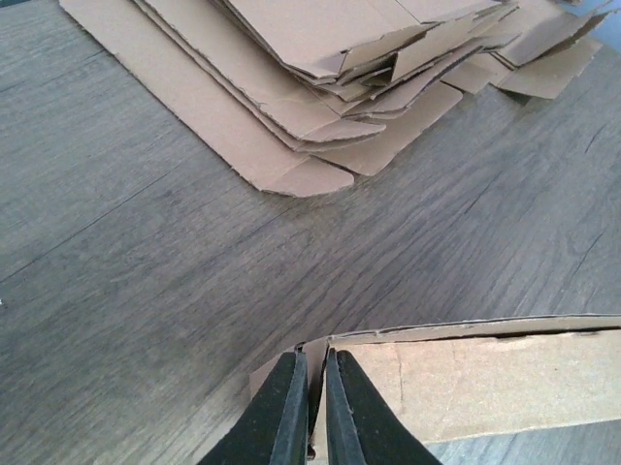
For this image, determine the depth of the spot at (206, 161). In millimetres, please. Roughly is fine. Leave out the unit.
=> 297
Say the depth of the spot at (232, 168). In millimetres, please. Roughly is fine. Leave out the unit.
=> 298
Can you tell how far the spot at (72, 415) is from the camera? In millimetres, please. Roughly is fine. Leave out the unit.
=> 204
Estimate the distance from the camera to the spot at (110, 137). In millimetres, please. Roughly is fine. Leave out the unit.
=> 289
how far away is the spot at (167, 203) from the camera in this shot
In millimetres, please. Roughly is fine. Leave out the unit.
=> 274
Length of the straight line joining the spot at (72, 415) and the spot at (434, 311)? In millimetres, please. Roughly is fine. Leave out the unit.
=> 236
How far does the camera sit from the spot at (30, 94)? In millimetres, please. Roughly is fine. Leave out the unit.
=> 291
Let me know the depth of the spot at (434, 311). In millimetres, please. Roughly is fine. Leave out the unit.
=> 280
